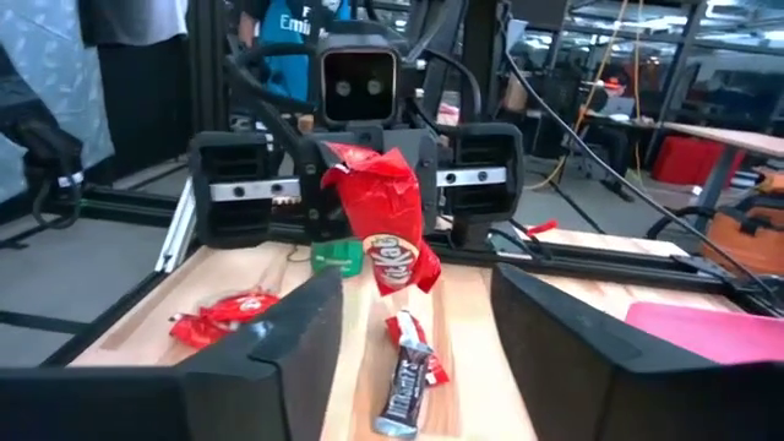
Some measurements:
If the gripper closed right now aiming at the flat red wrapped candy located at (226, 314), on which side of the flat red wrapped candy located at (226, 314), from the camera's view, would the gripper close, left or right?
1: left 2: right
2
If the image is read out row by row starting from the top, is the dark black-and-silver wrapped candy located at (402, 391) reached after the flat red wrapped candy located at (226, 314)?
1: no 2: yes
2
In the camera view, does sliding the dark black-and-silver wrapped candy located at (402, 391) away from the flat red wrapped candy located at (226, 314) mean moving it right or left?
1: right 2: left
1
